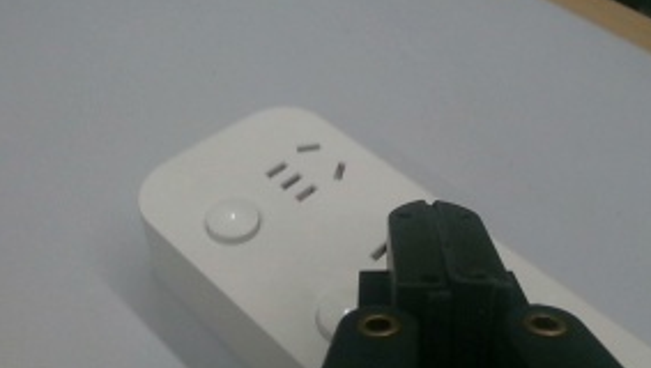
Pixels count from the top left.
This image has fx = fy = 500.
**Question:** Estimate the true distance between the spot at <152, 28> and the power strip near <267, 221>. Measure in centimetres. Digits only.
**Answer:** 15.8

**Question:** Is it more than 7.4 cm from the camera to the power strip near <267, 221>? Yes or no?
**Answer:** Yes.

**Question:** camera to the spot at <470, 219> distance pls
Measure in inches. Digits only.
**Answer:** 3.6

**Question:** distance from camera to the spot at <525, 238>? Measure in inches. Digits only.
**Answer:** 7.4

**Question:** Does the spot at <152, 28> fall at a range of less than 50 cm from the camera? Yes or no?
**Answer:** Yes.

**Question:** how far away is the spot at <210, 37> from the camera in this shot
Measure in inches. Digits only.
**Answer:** 10.2

